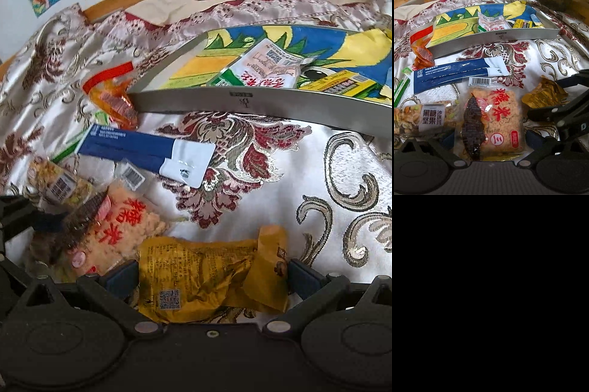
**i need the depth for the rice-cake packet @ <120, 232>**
Around 0.18 m.

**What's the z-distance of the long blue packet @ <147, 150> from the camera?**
Around 0.22 m.

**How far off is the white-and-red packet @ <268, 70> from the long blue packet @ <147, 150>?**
Around 0.19 m.

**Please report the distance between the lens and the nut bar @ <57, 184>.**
Around 0.22 m.

